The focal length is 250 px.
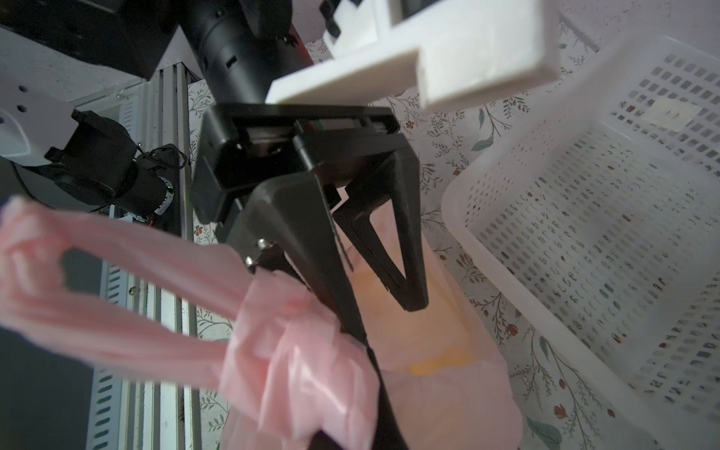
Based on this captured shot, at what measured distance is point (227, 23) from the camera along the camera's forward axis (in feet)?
0.396

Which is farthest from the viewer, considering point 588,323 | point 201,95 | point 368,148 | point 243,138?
point 201,95

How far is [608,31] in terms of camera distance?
0.421 m

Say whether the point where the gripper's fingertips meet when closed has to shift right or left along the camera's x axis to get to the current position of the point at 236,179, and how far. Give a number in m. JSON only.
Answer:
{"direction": "left", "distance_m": 0.047}

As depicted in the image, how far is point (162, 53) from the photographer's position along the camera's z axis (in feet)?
0.440

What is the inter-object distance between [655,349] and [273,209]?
0.404 metres

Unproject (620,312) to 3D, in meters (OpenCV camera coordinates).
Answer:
(0.293, 0.096, 0.280)

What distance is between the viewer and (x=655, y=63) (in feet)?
0.974

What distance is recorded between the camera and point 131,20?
11.4cm

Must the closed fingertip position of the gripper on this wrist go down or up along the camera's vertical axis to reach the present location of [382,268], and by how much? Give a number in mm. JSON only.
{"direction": "up", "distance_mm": 25}

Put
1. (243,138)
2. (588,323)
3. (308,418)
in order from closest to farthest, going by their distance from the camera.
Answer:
(308,418) < (243,138) < (588,323)

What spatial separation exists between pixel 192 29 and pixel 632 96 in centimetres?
48.6

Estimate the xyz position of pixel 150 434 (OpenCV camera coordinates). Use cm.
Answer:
(-24.1, 23.3, 29.3)

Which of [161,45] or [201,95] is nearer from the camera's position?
[161,45]

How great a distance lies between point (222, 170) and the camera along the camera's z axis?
9.4cm

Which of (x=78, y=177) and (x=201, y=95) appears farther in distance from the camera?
(x=201, y=95)

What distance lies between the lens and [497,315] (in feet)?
0.963

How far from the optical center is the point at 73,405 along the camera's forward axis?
1.035 feet

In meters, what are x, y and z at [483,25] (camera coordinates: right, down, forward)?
(0.030, -0.044, 0.060)

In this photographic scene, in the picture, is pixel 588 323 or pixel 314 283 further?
pixel 588 323

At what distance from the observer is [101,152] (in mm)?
294

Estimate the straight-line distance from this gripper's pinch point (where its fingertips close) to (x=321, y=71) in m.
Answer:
0.105

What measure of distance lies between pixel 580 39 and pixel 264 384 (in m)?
0.644

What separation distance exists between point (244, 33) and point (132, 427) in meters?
0.418

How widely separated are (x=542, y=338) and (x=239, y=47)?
0.369 m

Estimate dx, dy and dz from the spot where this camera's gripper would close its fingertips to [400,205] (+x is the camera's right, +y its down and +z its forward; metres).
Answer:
(0.022, -0.058, 0.035)

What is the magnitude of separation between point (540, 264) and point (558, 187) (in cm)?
10.7
